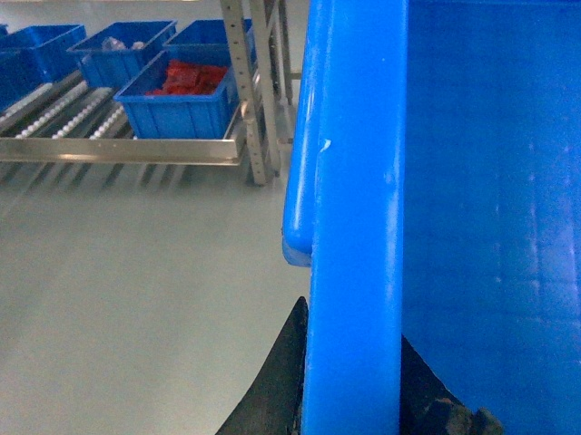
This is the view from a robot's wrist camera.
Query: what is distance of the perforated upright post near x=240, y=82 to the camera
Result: 1204 mm.
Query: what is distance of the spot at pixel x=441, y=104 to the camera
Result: 239 mm.
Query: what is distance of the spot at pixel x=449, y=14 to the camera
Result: 248 mm.
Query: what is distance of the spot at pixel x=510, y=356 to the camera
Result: 204 mm.
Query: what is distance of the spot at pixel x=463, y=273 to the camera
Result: 215 mm.
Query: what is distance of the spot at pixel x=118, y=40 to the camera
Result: 1829 mm.
